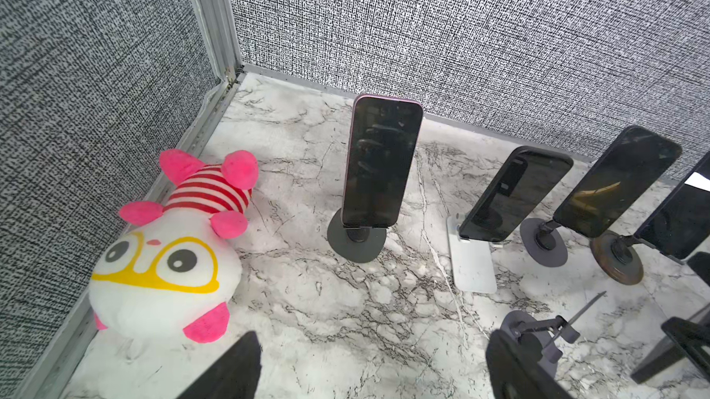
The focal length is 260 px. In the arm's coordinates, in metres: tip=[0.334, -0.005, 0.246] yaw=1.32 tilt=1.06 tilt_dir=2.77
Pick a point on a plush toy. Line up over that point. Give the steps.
Plush toy: pixel (167, 264)
Spot straight below the gripper: (324, 370)
Offset right in the picture ≈ -0.150 m
Offset up in the picture ≈ 0.074 m
Picture right, in the arm's axes = (cos(yaw), sin(yaw)) = (cos(1.32), sin(1.32)) = (0.248, 0.969)
Picture up, in the arm's axes = (-sin(yaw), cos(yaw)) = (-0.969, 0.248)
Move = offset right × picture right + offset up × picture up = -0.150 × (0.248, 0.969) + 0.074 × (-0.969, 0.248) = (-0.109, -0.127) m
Target = tip + move = (0.334, -0.005) + (-0.109, -0.127) = (0.225, -0.132) m
Length of the move = √((-0.109)² + (-0.127)²) = 0.167 m
Lined up before the move (within 0.02 m)? 0.167 ≥ 0.02, so no
